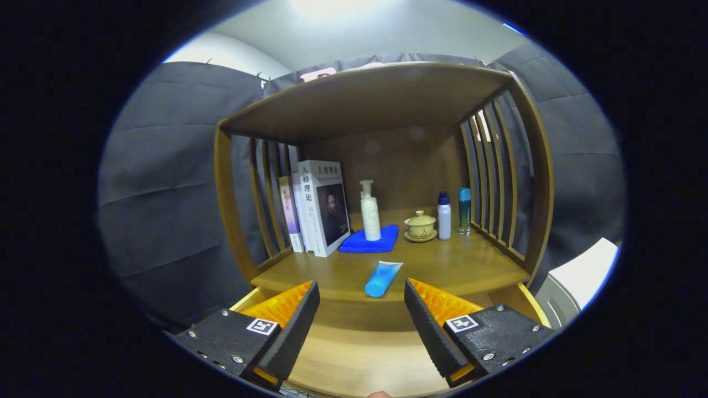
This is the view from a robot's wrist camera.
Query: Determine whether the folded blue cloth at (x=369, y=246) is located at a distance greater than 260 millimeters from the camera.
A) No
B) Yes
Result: B)
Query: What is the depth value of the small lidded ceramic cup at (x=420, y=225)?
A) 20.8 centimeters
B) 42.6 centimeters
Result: B)
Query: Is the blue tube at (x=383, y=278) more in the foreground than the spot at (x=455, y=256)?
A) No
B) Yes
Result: B)
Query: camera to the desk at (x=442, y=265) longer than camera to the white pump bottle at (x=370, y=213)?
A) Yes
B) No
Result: B)
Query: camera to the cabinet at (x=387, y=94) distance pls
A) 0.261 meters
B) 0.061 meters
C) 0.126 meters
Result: A)
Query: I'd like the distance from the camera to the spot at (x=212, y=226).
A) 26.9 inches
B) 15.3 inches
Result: A)
